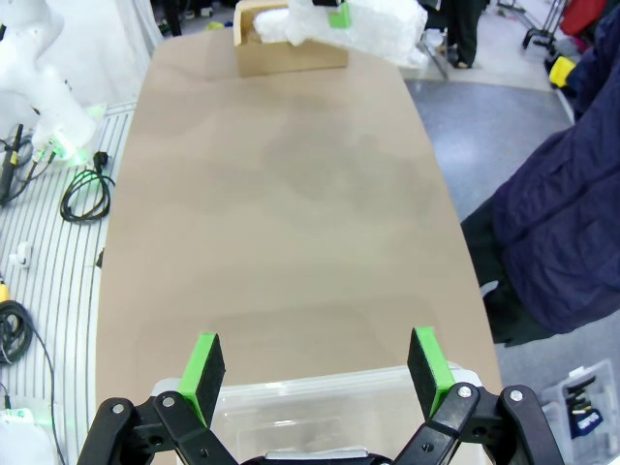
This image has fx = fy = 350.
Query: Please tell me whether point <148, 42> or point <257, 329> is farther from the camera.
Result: Point <148, 42>
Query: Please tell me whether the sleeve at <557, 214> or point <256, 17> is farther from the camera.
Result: Point <256, 17>
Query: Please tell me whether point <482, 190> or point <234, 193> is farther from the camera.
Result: Point <482, 190>
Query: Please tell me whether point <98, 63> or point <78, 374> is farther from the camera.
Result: Point <98, 63>
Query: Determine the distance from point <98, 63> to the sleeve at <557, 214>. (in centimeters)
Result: 210.8 centimeters
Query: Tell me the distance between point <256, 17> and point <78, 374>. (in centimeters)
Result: 87.3 centimeters
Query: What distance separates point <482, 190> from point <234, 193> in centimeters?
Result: 154.2 centimeters
